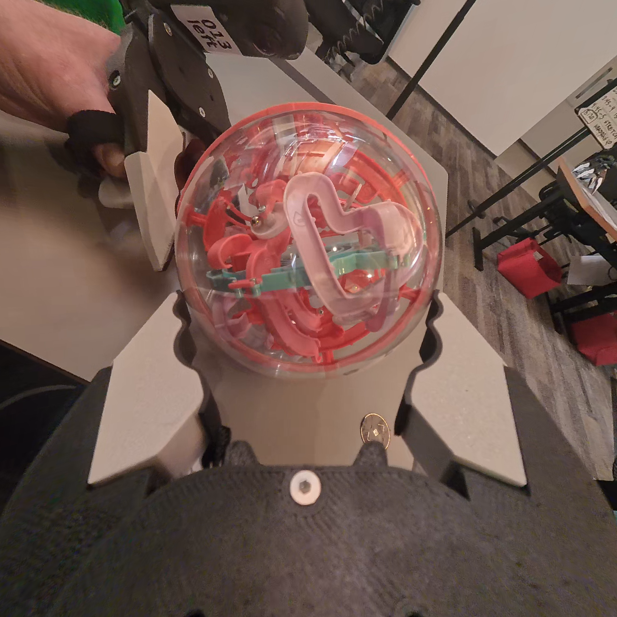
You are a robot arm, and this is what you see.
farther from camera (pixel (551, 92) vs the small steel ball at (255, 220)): pixel (551, 92)
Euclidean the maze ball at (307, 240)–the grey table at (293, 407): 16.0 centimetres
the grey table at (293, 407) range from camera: 22.0 centimetres
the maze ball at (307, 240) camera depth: 10.8 centimetres
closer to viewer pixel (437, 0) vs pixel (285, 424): pixel (285, 424)
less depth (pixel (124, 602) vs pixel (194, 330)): pixel (124, 602)
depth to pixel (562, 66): 305.9 centimetres
